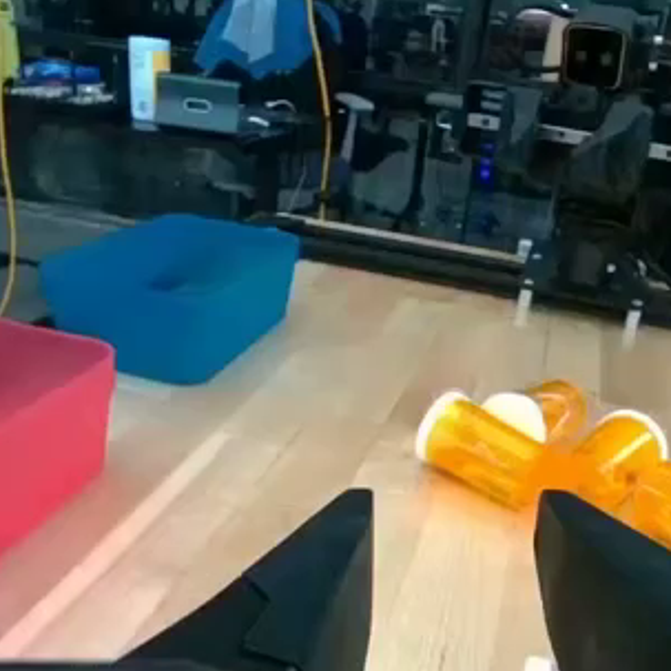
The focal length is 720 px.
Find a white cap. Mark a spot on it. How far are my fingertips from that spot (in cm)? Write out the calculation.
Where the fingertips would meet: at (456, 531), depth ~ 11.0 cm
White cap: at (508, 406), depth ~ 41.6 cm
Ahead = object depth - fingertip depth = 41.6 - 11.0 = 30.6 cm
Right of the fingertips ~ 5.9 cm
Down from the fingertips ~ -1.9 cm
Total distance = sqrt(ahead**2 + right**2 + down**2) = sqrt(30.6**2 + 5.9**2 + (-1.9)**2) = 31.2 cm
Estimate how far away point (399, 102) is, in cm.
285.6
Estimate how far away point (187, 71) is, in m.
2.135
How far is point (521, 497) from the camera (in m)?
0.401
